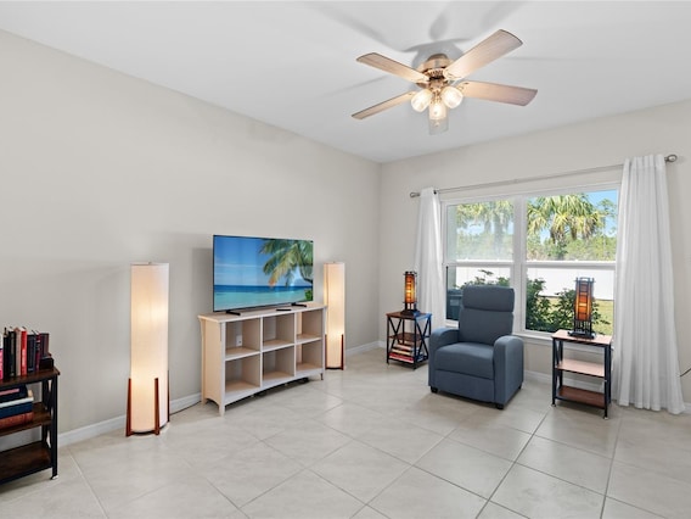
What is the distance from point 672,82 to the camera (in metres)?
2.84

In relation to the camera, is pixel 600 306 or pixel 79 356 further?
pixel 600 306

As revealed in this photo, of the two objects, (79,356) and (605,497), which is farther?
(79,356)

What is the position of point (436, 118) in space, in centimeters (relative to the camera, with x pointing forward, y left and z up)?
(240, -60, 93)

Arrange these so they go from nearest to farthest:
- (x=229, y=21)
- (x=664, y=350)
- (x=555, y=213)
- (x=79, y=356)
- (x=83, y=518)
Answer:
(x=83, y=518)
(x=229, y=21)
(x=79, y=356)
(x=664, y=350)
(x=555, y=213)

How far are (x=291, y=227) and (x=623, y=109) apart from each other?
3.38m

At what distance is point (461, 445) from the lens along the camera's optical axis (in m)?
2.54

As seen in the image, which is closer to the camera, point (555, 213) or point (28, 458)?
point (28, 458)

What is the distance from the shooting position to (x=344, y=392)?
352cm

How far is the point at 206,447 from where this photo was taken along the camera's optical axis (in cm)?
248

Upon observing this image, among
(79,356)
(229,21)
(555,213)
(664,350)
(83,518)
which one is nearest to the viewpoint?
(83,518)

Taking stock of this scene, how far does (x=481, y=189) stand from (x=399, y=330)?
2097mm

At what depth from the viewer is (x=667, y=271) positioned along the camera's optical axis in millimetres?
3146

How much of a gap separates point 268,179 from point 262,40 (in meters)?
1.60

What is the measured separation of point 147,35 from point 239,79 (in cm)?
69

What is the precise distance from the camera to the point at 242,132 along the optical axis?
3532 millimetres

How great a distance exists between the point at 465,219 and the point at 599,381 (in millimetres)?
2221

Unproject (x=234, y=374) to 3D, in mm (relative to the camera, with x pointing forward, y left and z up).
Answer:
(3497, 1074, -1108)

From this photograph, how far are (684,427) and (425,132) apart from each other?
3.43 meters

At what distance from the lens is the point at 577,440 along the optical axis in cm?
264

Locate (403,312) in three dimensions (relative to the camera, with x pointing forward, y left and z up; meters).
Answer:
(4.51, -0.72, -0.66)

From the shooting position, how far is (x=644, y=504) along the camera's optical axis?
1941 millimetres

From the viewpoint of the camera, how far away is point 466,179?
14.6ft
